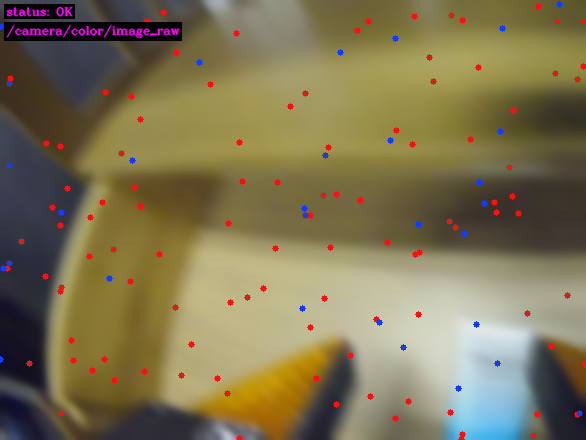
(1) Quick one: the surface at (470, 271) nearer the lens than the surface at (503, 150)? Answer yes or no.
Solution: no
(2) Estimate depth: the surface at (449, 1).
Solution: 133 mm
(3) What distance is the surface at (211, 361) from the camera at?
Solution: 238 mm
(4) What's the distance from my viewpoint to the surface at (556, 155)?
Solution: 75 mm
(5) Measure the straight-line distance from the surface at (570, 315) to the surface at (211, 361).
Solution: 226 mm
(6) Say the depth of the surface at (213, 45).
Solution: 226 mm
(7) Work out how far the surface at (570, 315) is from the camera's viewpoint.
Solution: 138 mm
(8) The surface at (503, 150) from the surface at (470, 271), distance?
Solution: 116 mm
